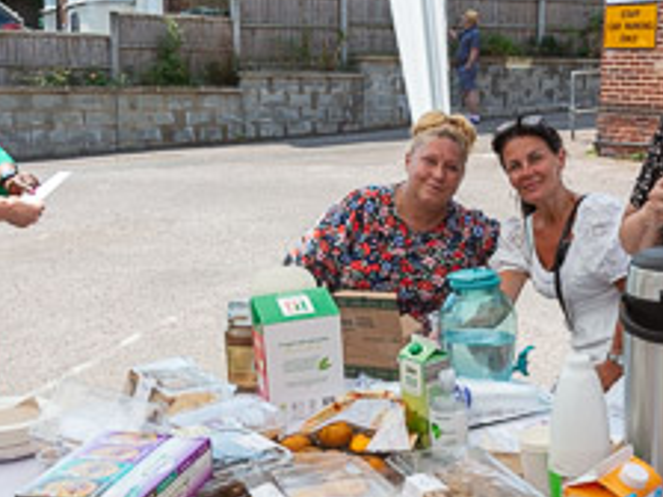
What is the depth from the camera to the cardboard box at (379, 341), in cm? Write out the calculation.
Opposite edges: (374, 291), (374, 378)
Physical size across the view ≈ 25.7 cm
Size in pixels = 378 - 291 = 87 px
Focal length ≈ 980 px
Distance from the camera = focal length × physical size / size in pixels = 980 × 25.7 / 87 = 289.5 cm
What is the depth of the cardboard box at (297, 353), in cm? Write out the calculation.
Opposite edges: (298, 290), (298, 419)
Physical size across the view ≈ 33.3 cm
Size in pixels = 419 - 290 = 129 px
Distance from the camera = focal length × physical size / size in pixels = 980 × 33.3 / 129 = 253.0 cm
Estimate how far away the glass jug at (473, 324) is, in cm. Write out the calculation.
Opposite edges: (477, 267), (477, 380)
Physical size across the view ≈ 34.6 cm
Size in pixels = 380 - 267 = 113 px
Distance from the camera = focal length × physical size / size in pixels = 980 × 34.6 / 113 = 300.1 cm
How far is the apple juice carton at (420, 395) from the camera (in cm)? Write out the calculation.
Opposite edges: (420, 334), (427, 448)
Physical size across the view ≈ 26.2 cm
Size in pixels = √((427 - 420)² + (448 - 334)²) = 114 px
Distance from the camera = focal length × physical size / size in pixels = 980 × 26.2 / 114 = 225.2 cm
